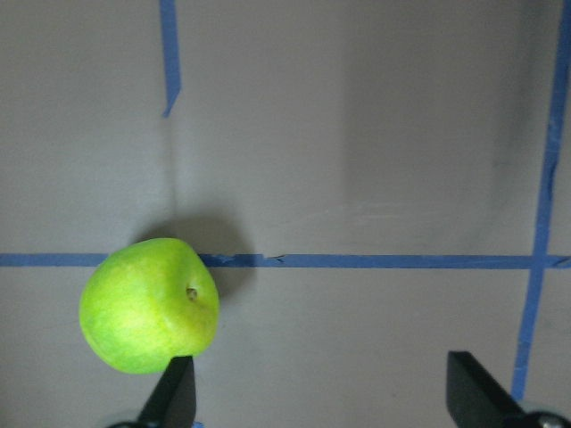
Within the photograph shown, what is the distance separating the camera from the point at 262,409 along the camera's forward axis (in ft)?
1.060

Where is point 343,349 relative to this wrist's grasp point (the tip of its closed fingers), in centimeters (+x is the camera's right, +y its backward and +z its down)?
(3.0, -14.7, 4.2)

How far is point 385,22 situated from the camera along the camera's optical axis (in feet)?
0.817

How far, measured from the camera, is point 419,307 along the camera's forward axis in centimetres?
29.6

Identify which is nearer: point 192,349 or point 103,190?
point 192,349

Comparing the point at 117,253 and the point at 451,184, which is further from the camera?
the point at 451,184

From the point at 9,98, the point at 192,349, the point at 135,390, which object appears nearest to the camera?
the point at 192,349

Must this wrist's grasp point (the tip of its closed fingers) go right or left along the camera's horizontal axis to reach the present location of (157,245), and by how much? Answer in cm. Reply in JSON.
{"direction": "left", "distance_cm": 9.2}

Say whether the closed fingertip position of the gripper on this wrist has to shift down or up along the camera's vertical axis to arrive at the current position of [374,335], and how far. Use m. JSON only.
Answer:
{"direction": "down", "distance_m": 0.031}

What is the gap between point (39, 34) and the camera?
25.7 cm

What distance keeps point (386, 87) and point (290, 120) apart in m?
0.063

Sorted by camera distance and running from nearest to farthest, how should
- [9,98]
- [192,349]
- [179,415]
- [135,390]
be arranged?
[179,415] < [192,349] < [9,98] < [135,390]

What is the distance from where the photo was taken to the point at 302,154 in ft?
0.889

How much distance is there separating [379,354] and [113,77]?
265 millimetres

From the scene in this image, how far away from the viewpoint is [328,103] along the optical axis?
262 millimetres

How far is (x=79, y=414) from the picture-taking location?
330mm

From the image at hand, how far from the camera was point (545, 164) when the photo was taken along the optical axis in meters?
0.268

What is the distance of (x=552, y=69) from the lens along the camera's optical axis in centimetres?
25.3

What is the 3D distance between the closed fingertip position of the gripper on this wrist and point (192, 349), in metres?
0.110

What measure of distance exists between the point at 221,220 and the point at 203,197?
0.065ft

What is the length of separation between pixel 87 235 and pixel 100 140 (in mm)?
68

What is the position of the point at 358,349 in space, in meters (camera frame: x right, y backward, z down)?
(0.052, -0.307, 0.100)

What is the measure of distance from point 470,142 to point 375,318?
0.451ft

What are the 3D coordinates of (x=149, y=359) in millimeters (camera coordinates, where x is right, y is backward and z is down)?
(-80, -241, 85)

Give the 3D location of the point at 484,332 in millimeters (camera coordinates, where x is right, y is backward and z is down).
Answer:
(143, -300, 86)

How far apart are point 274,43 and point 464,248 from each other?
18.4cm

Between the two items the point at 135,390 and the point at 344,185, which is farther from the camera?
the point at 135,390
